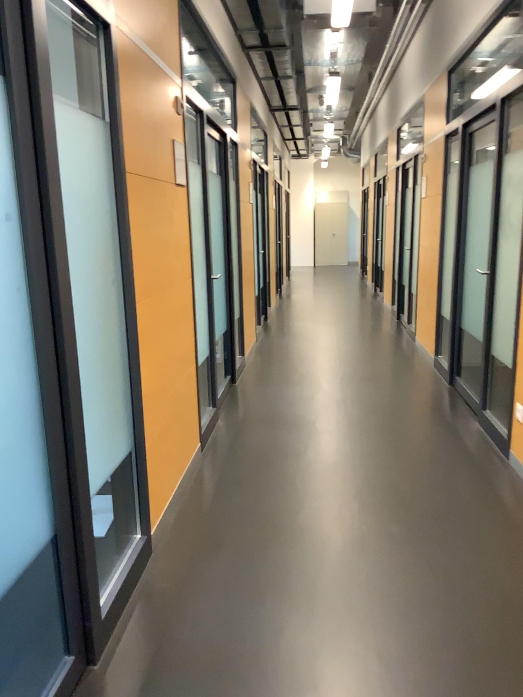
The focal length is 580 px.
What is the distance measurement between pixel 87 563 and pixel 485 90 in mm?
3435

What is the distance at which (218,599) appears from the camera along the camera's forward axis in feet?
7.11

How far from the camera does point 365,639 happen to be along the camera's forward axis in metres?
1.94

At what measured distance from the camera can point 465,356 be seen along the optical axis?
4160 mm

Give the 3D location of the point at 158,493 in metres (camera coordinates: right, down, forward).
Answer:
(-0.47, 0.65, 2.58)

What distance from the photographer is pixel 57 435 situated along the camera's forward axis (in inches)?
64.9

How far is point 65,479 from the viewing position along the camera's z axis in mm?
1695

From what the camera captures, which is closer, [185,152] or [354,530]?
[354,530]

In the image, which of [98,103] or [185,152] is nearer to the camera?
[98,103]

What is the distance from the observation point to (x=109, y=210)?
212 cm

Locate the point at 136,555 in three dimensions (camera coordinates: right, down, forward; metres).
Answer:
(-0.51, 0.84, 2.31)

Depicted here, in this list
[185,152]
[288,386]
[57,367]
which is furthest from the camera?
[288,386]

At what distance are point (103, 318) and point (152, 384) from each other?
1.69 feet

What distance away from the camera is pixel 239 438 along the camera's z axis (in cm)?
382

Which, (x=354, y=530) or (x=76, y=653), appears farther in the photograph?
(x=354, y=530)

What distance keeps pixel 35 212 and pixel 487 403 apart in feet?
10.1

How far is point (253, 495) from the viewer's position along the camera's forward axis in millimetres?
2990

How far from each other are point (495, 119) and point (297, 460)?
2365 millimetres

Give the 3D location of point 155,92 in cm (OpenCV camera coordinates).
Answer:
(-46, -110, 250)

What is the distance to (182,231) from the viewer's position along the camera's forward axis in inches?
115

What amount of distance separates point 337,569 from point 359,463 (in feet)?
3.52

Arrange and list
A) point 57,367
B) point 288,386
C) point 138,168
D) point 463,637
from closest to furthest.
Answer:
point 57,367
point 463,637
point 138,168
point 288,386

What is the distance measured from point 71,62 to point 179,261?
125 centimetres
